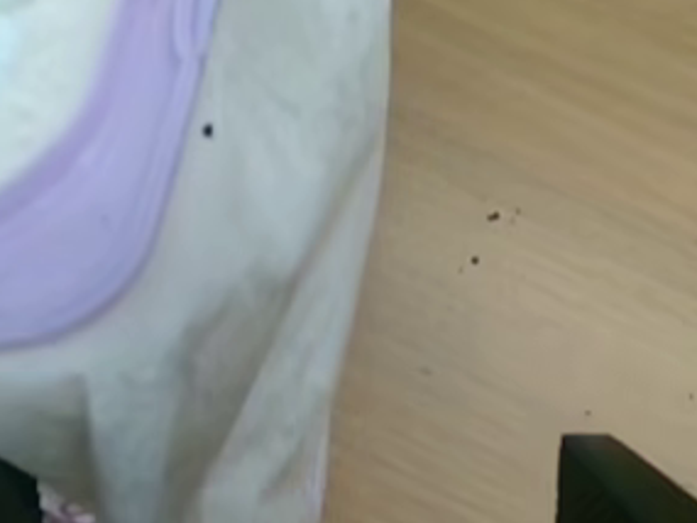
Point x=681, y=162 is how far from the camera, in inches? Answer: I'd estimate 9 in.
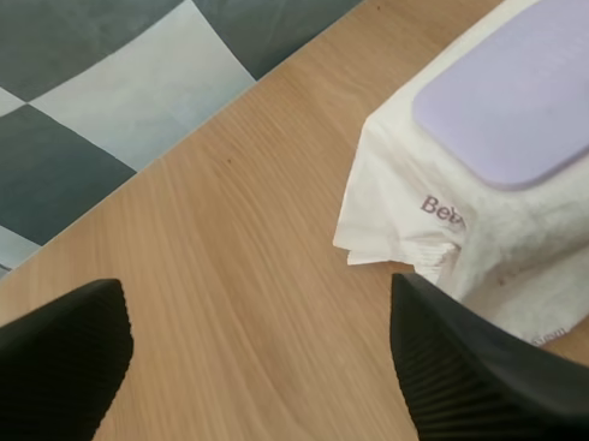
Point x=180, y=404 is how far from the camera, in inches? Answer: I'd estimate 10 in.
